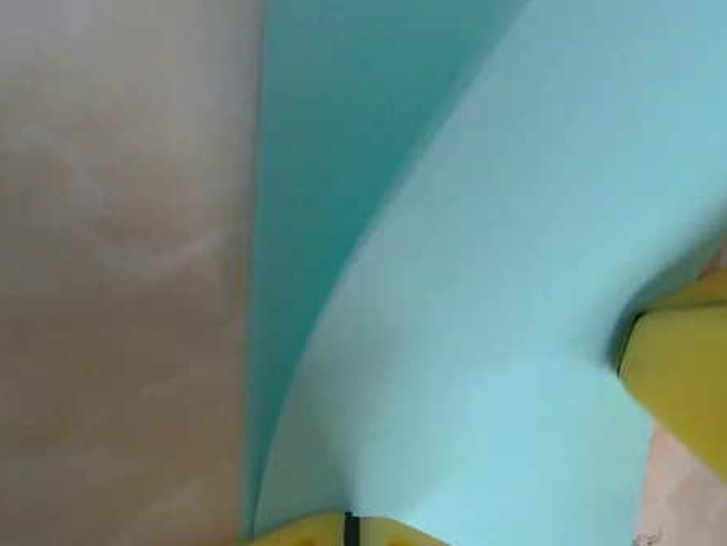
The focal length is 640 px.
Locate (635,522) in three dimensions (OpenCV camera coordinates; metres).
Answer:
(0.063, 0.057, 0.144)

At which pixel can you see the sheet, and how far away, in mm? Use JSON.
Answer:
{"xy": [520, 248], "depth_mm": 98}

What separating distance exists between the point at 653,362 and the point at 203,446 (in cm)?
7.9

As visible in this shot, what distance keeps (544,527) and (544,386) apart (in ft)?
0.106

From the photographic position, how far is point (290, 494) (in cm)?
8.5

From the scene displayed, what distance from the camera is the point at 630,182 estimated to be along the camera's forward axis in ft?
0.361

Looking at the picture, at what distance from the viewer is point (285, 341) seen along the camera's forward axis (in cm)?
7.9

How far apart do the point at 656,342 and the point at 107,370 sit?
9.0 cm

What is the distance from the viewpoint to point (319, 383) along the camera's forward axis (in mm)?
84

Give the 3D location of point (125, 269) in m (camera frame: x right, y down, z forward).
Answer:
(-0.025, 0.000, 0.067)

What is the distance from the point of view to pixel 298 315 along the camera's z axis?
8.0 centimetres

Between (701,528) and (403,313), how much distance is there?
131 mm

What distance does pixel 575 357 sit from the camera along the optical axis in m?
0.113

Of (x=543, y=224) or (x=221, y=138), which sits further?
(x=543, y=224)

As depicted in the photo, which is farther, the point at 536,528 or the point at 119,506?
the point at 536,528

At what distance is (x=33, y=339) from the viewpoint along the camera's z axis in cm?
6.3

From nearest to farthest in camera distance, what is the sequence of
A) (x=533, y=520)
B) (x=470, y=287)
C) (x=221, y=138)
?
(x=221, y=138)
(x=470, y=287)
(x=533, y=520)

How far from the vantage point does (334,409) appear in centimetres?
8.6
